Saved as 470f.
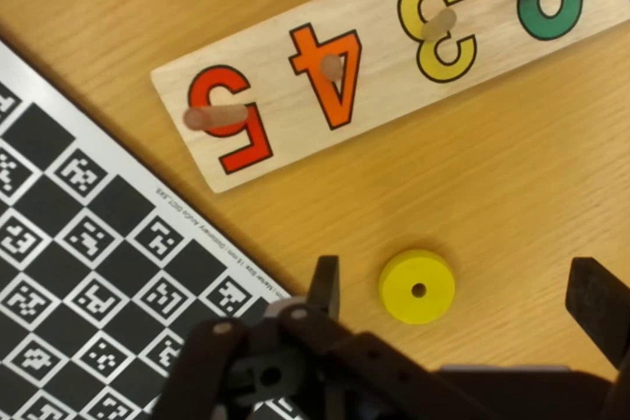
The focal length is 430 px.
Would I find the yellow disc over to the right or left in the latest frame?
Right.

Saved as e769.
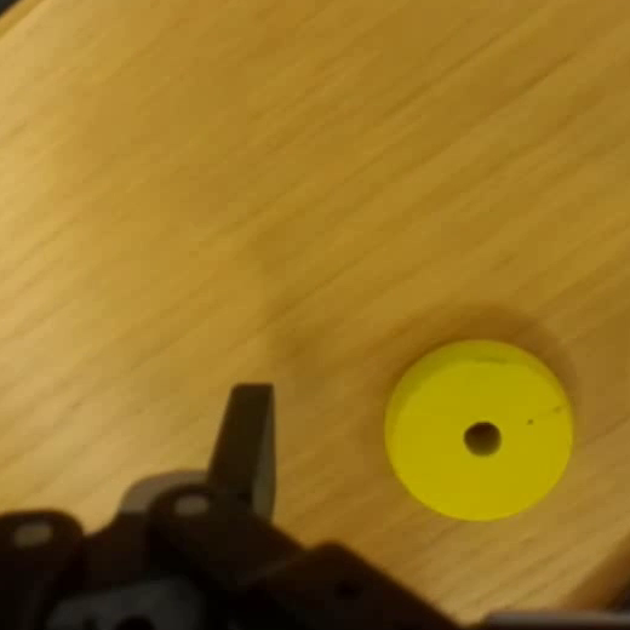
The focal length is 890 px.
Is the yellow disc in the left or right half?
Right.

